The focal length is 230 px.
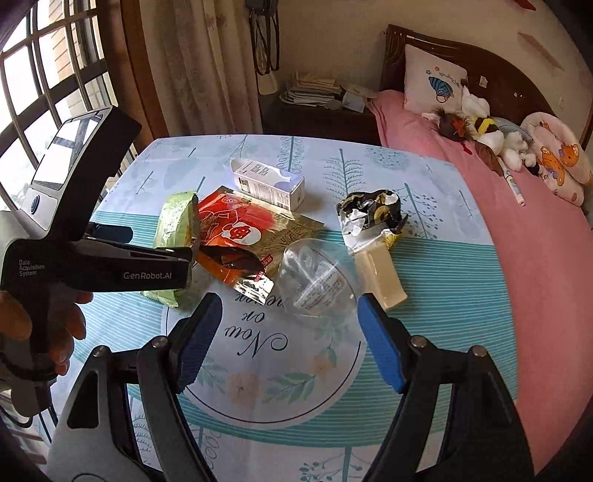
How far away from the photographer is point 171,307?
210 mm

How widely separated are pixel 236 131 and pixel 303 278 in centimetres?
88.6

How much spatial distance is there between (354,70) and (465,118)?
65.2cm

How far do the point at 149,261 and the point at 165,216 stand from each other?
0.351ft

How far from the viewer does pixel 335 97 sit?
0.919m

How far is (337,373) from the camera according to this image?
0.172 meters

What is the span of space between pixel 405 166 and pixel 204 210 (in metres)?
0.330

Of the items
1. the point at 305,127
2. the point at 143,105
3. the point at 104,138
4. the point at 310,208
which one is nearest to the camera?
the point at 104,138

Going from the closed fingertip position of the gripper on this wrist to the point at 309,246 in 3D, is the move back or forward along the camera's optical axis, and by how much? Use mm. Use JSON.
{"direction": "forward", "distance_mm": 78}

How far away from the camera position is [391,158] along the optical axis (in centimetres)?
36.7

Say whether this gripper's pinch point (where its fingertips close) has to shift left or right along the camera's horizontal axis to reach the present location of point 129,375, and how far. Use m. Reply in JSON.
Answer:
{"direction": "left", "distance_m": 0.062}

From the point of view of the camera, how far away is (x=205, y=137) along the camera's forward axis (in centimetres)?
42.1

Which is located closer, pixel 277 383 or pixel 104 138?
pixel 104 138

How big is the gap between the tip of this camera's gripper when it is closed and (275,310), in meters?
0.093

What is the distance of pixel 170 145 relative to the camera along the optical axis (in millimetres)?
414

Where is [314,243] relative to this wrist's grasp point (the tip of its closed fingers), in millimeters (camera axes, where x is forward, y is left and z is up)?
(81, -21, 26)

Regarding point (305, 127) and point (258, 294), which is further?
point (305, 127)

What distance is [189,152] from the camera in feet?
1.269

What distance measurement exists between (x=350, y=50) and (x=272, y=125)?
640 mm

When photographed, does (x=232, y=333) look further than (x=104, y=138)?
Yes

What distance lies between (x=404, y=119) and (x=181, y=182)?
2.868ft

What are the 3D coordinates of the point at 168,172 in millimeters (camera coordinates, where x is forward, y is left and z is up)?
(352, 216, 103)

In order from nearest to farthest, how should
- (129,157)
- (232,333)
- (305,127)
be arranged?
1. (232,333)
2. (129,157)
3. (305,127)

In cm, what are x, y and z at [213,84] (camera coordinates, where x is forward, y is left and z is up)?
(67.1, 28.2, 53.5)

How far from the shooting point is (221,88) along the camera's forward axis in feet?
2.339

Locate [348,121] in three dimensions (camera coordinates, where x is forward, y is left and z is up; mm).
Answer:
(916, -257, 490)

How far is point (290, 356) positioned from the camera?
7.22 inches
